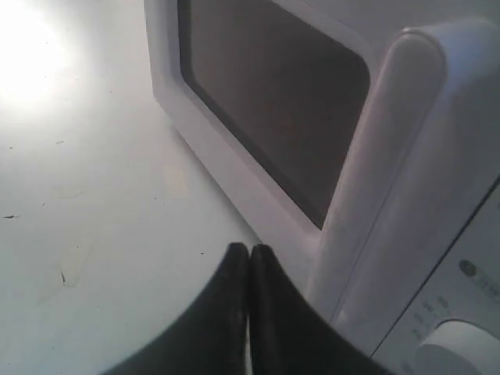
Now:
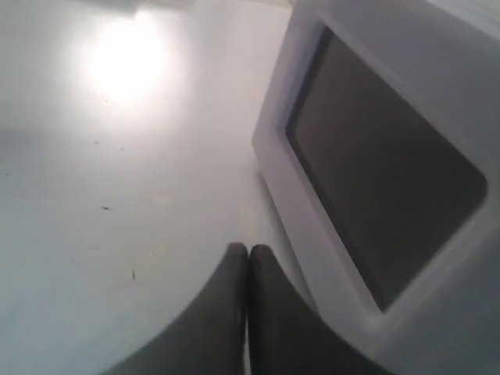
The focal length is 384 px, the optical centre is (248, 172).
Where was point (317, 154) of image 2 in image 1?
[218, 90]
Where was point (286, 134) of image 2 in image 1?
[184, 79]
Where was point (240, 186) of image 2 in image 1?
[156, 148]
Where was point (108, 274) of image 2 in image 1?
[34, 287]
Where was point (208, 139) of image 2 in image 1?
[108, 108]
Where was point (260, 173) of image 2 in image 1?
[175, 128]
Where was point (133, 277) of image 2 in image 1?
[63, 281]
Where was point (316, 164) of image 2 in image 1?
[221, 101]
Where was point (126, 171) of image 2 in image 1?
[23, 171]
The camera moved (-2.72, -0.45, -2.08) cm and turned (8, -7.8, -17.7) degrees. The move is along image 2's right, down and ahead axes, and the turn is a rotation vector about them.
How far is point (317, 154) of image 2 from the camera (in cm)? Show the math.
In image 1: (218, 90)
Lens distortion: small
With the camera's turn undone = (218, 90) rotated by (-8, 7.8, 17.7) degrees = (287, 147)
Shift in x = 287 − 317 = -30 px
Pixels from centre = 287 − 248 = 39 px
Depth = (focal length × move right − pixels from centre × move ahead) ÷ shift = (384 × (-2.72) − 39 × (-2.08)) ÷ (-30) = (-1044.48 − (-81.12)) ÷ (-30) = -963.36 ÷ (-30) = 32.1 cm
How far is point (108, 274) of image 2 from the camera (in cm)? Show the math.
In image 1: (34, 287)
Lens distortion: small
With the camera's turn undone = (34, 287) rotated by (-8, 7.8, 17.7) degrees = (59, 275)
Shift in x = 59 − 108 = -49 px
Pixels from centre = 59 − 248 = -189 px
Depth = (focal length × move right − pixels from centre × move ahead) ÷ shift = (384 × (-2.72) − (-189) × (-2.08)) ÷ (-49) = (-1044.48 − 393.12) ÷ (-49) = -1437.6 ÷ (-49) = 29.3 cm
